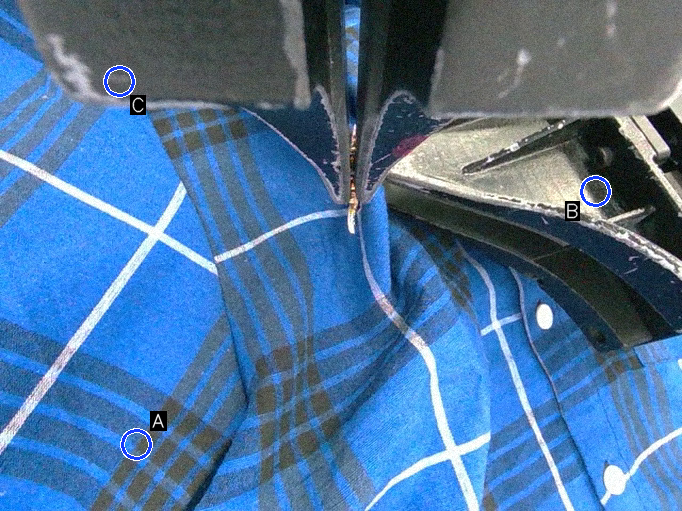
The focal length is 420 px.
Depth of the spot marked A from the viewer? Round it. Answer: 13 centimeters
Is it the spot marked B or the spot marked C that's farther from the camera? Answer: the spot marked B
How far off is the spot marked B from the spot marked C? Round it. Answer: 16 centimeters
